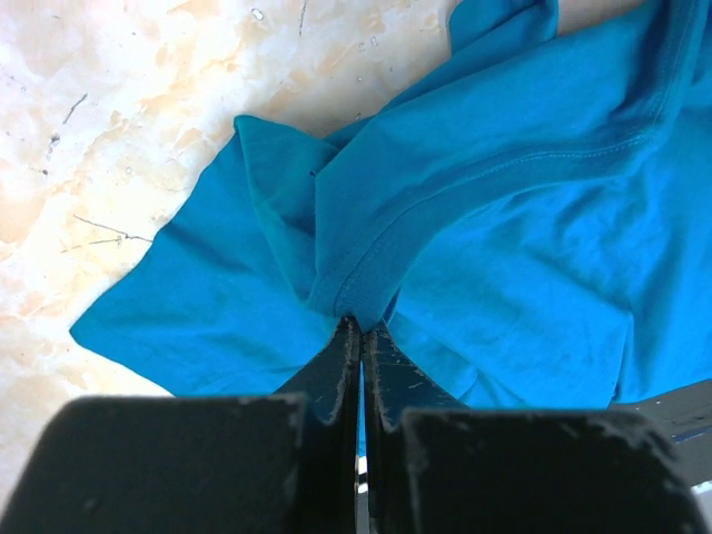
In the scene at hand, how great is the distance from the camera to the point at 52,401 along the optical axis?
0.26 meters

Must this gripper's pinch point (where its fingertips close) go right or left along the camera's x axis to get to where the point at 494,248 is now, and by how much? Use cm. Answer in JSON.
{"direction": "right", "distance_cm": 7.5}

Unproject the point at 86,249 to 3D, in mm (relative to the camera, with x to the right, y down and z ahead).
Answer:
(-152, -10, 237)

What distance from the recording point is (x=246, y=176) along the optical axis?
22.6cm

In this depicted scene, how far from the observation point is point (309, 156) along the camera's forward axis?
0.706 feet

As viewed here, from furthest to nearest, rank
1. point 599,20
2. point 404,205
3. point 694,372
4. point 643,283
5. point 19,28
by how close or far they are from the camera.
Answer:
point 694,372
point 643,283
point 599,20
point 19,28
point 404,205

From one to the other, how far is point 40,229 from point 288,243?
139 millimetres

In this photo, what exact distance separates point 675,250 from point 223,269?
26.5 cm

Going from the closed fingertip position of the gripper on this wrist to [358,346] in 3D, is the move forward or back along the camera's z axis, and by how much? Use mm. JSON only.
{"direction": "back", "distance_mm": 37}

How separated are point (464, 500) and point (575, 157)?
21.5cm

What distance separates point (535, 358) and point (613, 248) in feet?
0.26

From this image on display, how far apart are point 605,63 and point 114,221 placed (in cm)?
26.3

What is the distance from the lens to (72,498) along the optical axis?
0.03 m

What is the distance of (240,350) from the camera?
0.26 meters

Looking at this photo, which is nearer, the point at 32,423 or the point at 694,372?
the point at 32,423

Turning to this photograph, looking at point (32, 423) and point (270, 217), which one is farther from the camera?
point (32, 423)

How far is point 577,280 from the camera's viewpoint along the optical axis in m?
0.26

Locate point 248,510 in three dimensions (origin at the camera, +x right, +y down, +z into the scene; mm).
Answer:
(-8, 16, 29)

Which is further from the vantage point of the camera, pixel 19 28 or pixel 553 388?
pixel 553 388

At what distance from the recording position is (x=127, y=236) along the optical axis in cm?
23.7

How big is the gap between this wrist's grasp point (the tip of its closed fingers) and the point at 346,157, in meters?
0.08

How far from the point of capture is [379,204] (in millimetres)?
179

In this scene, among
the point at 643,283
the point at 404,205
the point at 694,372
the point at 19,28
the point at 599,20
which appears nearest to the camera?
the point at 404,205

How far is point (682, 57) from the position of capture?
20.4cm

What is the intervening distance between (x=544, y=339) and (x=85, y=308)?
0.27 m

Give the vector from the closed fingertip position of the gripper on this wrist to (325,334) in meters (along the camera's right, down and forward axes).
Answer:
(-0.022, 0.020, 0.108)

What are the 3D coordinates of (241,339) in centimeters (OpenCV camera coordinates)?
(-7.1, 4.3, 25.8)
